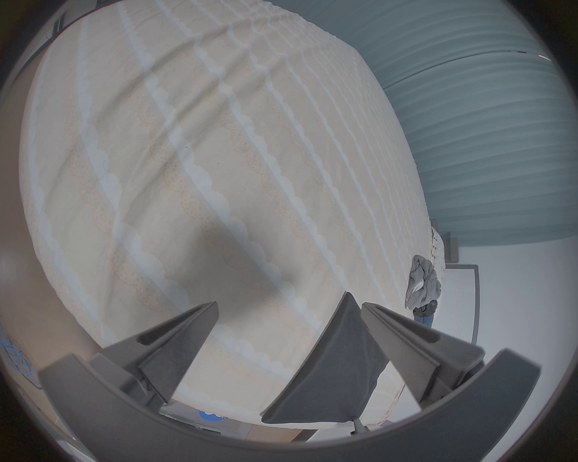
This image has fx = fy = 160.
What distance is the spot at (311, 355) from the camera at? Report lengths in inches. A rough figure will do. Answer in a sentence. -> Measured from the camera, the spot at (311, 355) is 7 in away.
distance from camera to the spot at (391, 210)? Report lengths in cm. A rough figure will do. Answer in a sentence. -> The estimated depth of the spot at (391, 210) from the camera is 38 cm.
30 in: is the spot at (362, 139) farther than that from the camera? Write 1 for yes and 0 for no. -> 0
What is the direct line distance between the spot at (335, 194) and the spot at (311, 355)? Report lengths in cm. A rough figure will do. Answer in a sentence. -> The distance of the spot at (335, 194) from the spot at (311, 355) is about 24 cm.
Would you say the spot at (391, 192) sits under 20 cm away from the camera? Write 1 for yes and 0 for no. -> 0
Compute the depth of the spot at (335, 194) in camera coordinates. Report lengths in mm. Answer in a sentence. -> The estimated depth of the spot at (335, 194) from the camera is 229 mm.
